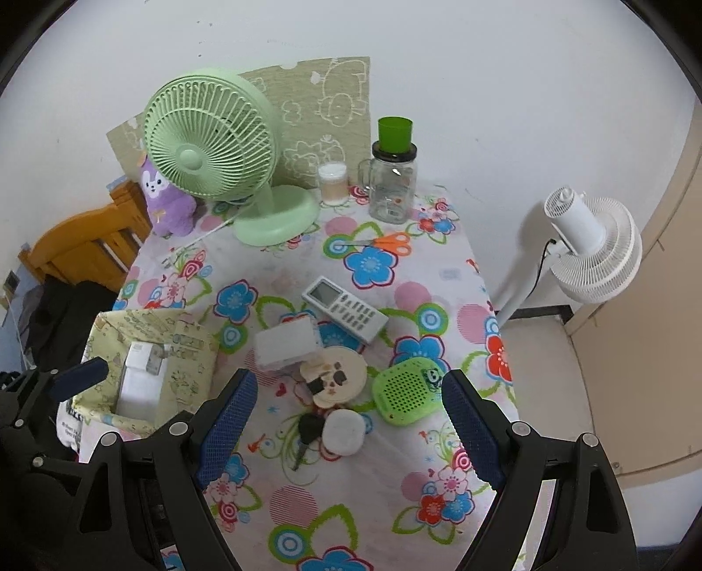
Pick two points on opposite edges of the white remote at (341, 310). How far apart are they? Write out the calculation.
Actual size ≈ 4.5 cm
Edge pixels: (334, 322), (353, 294)
Size in the image = √((353 − 334)² + (322 − 294)²) = 34 px
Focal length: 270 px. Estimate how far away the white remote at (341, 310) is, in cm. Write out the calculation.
Distance from the camera = focal length × actual size / size in the image = 270 × 4.5 / 34 = 35.7 cm
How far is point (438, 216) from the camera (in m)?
0.478
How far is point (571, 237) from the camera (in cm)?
43.9
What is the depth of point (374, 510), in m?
0.232
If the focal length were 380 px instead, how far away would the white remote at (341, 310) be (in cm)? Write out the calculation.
Distance from the camera = focal length × actual size / size in the image = 380 × 4.5 / 34 = 50.3 cm
